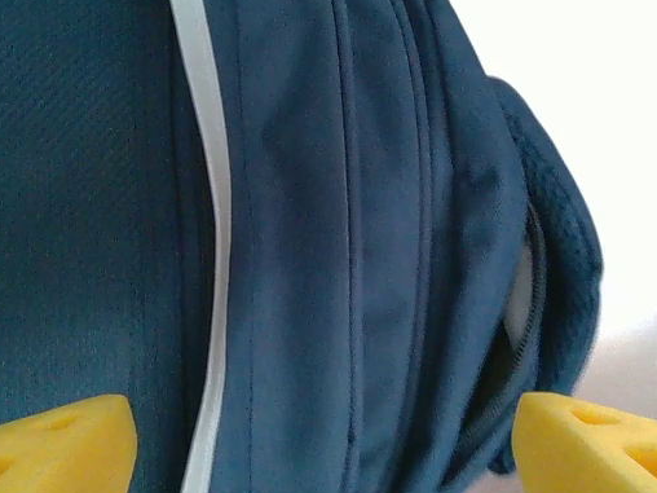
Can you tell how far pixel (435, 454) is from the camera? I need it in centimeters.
Roughly 16.5cm.

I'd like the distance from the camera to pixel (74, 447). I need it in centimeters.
Roughly 7.4cm.

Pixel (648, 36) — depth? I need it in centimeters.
Roughly 27.6cm.

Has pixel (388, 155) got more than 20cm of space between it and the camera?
No.

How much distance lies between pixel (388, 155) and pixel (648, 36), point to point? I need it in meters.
Roughly 0.216m.

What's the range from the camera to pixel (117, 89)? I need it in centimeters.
Roughly 13.1cm.

